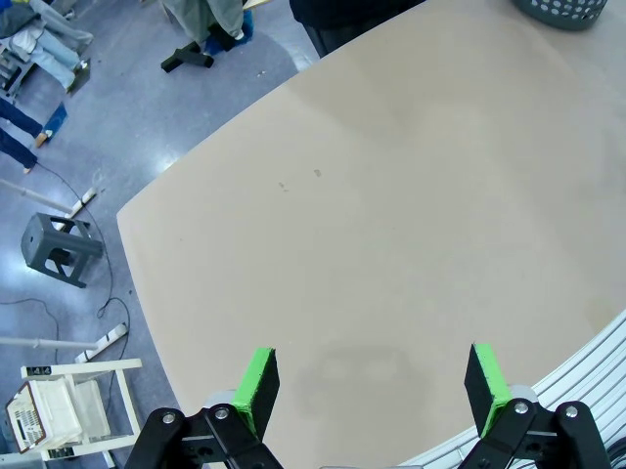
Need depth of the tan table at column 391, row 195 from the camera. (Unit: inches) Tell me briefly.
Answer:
Estimated at 17.8 inches.
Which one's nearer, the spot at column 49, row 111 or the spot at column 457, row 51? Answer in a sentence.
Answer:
I'd say the spot at column 457, row 51.
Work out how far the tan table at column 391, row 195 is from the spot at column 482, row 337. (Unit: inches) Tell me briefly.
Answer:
About 8.4 inches, straight-line.
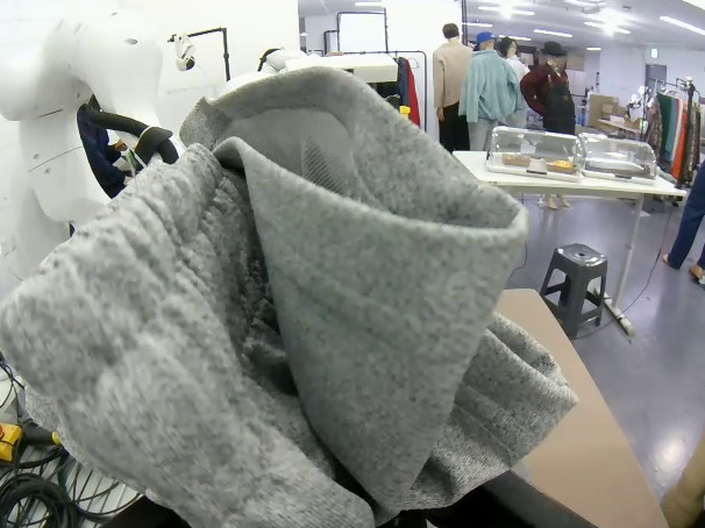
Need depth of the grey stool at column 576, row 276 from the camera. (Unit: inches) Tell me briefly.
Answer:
Estimated at 77.1 inches.
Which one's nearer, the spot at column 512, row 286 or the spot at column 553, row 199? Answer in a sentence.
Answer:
I'd say the spot at column 512, row 286.
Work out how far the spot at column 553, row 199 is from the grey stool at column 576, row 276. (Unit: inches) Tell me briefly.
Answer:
About 86.9 inches, straight-line.
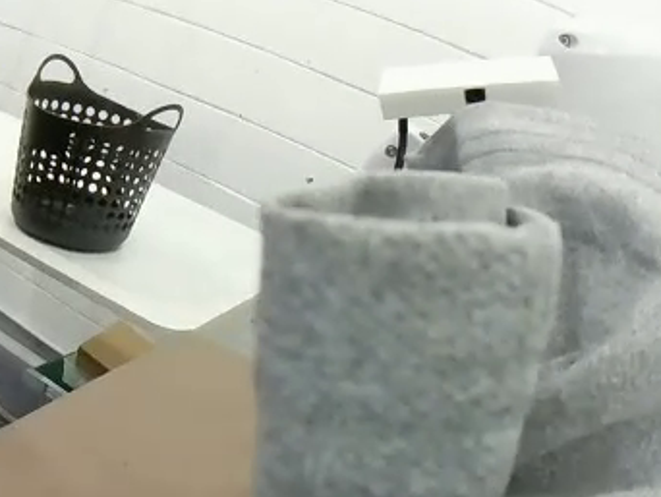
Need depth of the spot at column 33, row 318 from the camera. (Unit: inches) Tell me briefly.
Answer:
Estimated at 83.5 inches.
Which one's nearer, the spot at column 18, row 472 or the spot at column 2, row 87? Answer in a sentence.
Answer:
I'd say the spot at column 18, row 472.
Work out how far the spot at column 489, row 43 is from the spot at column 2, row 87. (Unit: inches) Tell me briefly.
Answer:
About 57.9 inches, straight-line.
